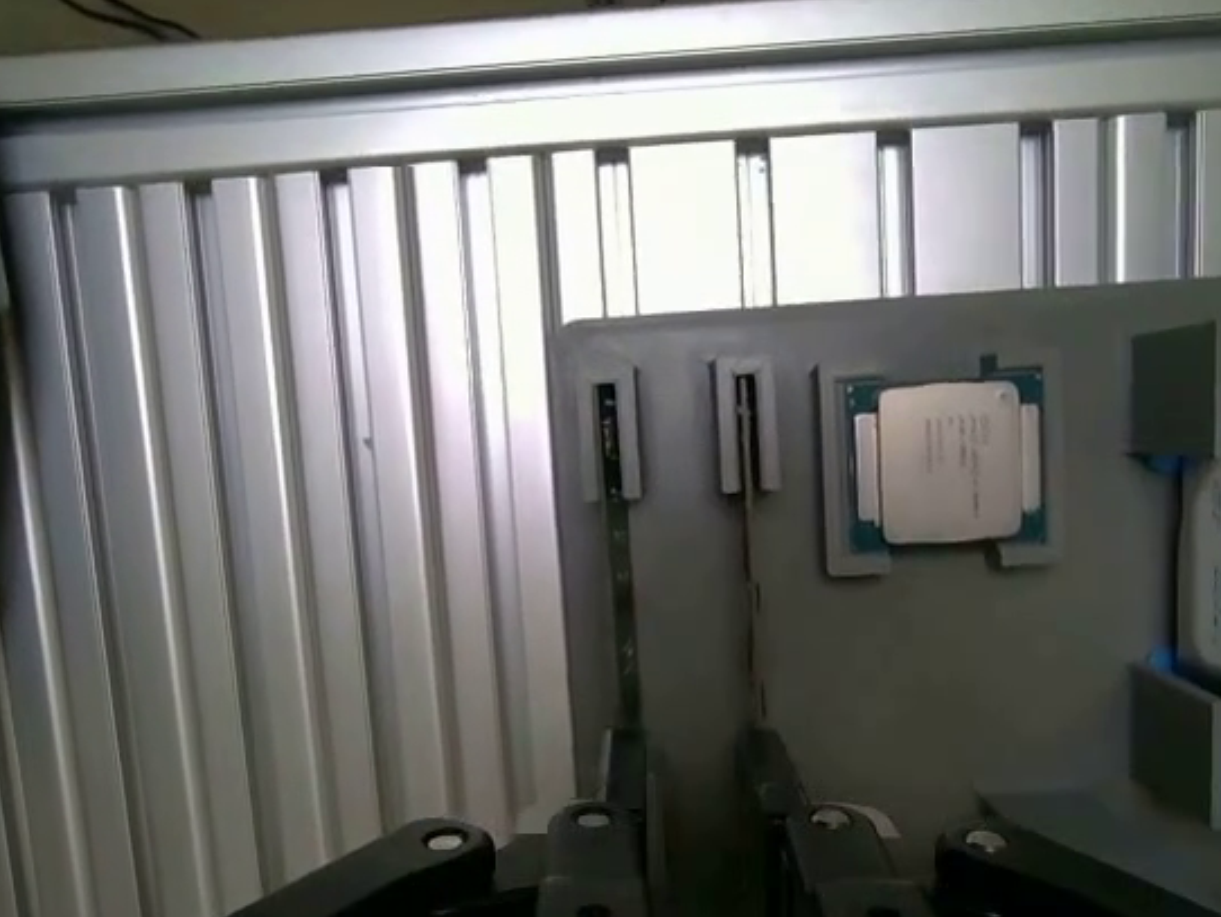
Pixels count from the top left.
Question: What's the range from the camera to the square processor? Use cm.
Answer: about 23.5 centimeters

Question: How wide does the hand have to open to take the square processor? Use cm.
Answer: about 3.8 centimeters

